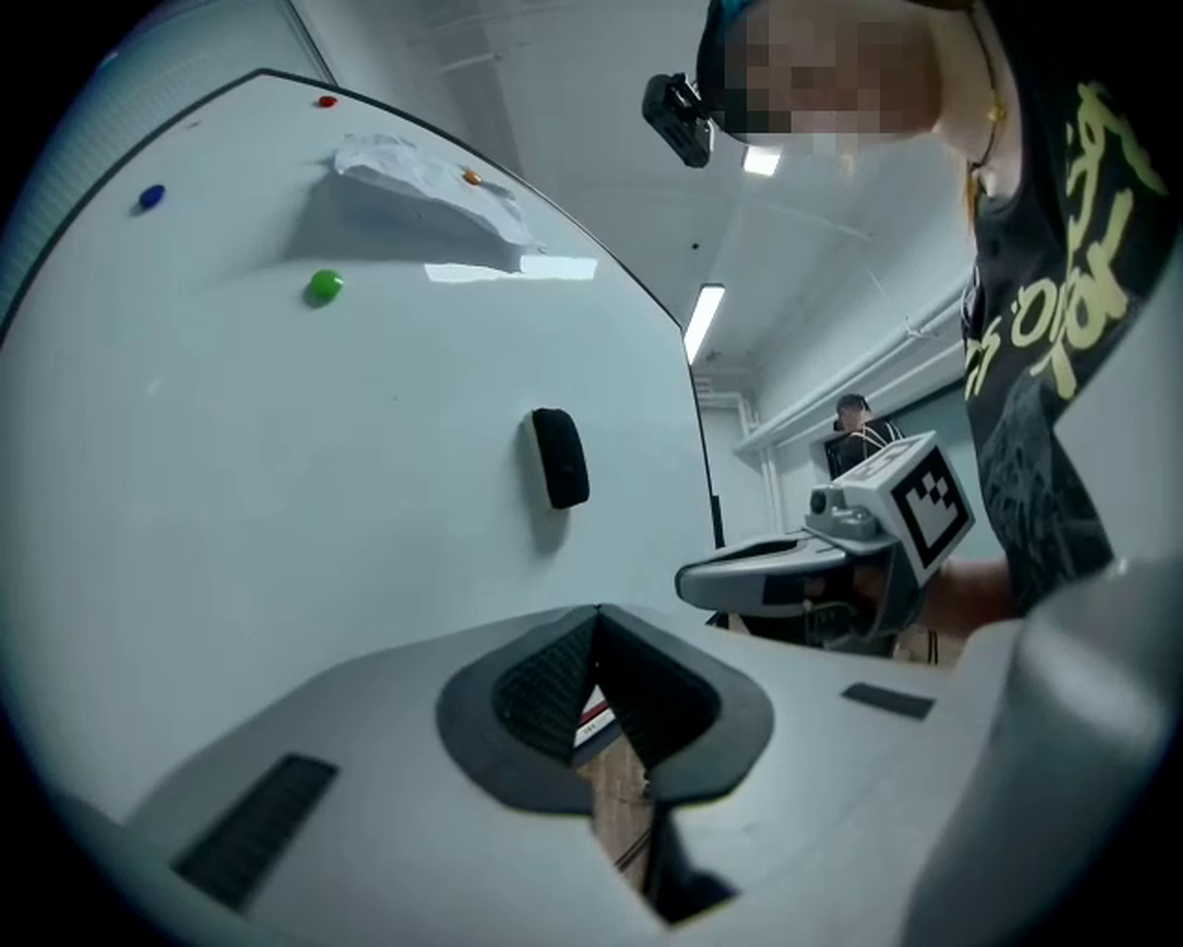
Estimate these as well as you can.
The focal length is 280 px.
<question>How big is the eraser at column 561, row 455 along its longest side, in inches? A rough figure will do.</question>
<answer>About 4 inches, I think.</answer>
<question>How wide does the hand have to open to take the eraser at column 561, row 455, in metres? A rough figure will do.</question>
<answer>roughly 0.05 metres</answer>
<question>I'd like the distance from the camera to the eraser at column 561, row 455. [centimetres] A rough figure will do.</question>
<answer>That's 29 centimetres.</answer>
